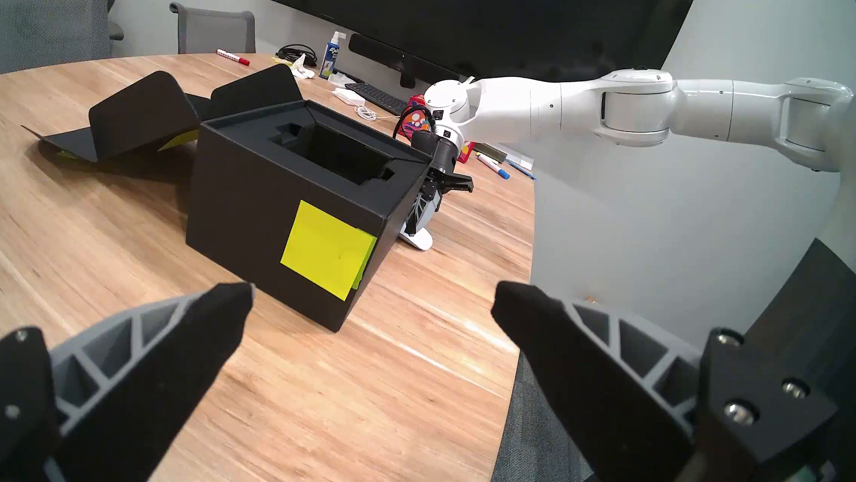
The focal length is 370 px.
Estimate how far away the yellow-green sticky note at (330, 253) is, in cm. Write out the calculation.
Physical size: about 8.0 cm
Opposite edges: (290, 233), (362, 270)
Size in pixels = sqrt((362 - 290)^2 + (270 - 233)^2) = 81 px
Depth = focal length * physical size / size in pixels = 370 * 8.0 / 81 = 36.5 cm
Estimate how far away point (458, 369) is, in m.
0.399
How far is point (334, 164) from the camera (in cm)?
50.9
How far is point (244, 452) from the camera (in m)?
0.254
